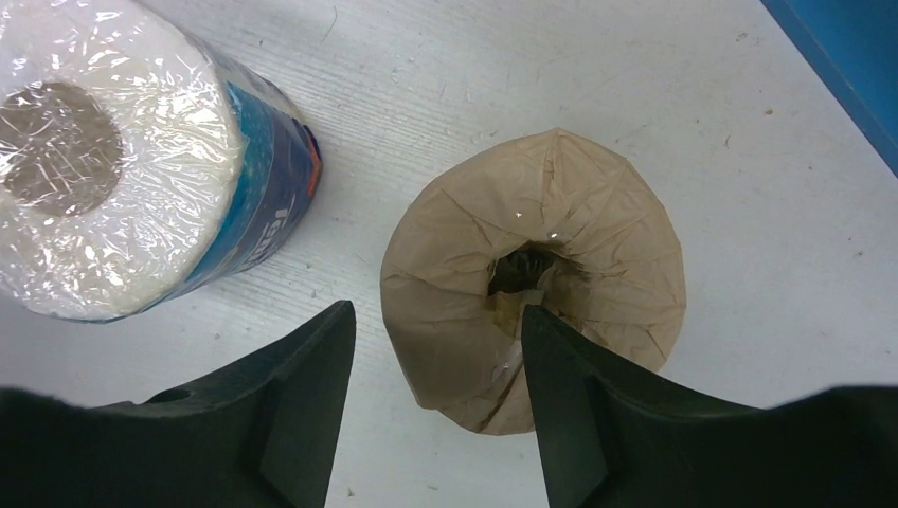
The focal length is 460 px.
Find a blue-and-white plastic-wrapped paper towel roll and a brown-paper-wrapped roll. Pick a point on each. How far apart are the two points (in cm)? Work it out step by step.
Blue-and-white plastic-wrapped paper towel roll: pixel (160, 163), depth ≈ 14.0 cm
Brown-paper-wrapped roll: pixel (534, 227), depth ≈ 14.8 cm
Difference in the image plane ≈ 11.8 cm
Depth difference = 14.8 − 14.0 = 0.8 cm
Distance = √(difference in the image plane² + depth difference²) = √(11.8² + 0.8²) = 11.8 cm
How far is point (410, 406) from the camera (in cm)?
27.4
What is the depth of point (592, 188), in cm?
14.6
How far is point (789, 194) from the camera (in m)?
0.270
